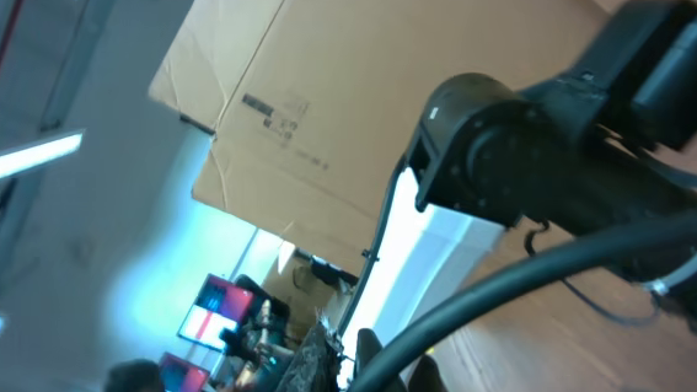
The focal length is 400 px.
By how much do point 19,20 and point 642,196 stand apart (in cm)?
341.5

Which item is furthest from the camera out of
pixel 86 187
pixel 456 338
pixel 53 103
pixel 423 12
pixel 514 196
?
pixel 86 187

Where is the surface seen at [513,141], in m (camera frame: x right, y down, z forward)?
(0.077, -0.025, 0.187)

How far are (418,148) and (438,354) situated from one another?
0.796 m

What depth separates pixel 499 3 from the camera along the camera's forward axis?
2.627 ft

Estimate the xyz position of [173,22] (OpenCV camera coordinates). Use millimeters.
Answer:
(-1355, -1345, 3105)

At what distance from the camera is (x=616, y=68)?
0.194 meters

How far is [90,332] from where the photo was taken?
3.705 meters

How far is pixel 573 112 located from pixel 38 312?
4605 millimetres

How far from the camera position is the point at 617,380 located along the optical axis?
536 millimetres

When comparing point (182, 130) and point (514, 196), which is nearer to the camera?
point (514, 196)

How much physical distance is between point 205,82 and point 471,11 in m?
0.536

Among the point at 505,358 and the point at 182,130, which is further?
the point at 182,130

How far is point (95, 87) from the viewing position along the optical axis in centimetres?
316.6

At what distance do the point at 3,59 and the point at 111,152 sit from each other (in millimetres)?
947

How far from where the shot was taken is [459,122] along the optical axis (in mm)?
190

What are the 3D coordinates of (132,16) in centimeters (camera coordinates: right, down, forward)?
(-164.4, -136.4, 303.7)

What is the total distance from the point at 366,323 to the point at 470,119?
148 mm

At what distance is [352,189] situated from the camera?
84.7 cm

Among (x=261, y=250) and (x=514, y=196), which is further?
(x=261, y=250)

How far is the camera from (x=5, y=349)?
3.619 meters

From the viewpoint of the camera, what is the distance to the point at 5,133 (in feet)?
9.616

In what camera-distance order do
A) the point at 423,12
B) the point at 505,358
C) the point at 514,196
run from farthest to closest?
the point at 423,12 → the point at 505,358 → the point at 514,196
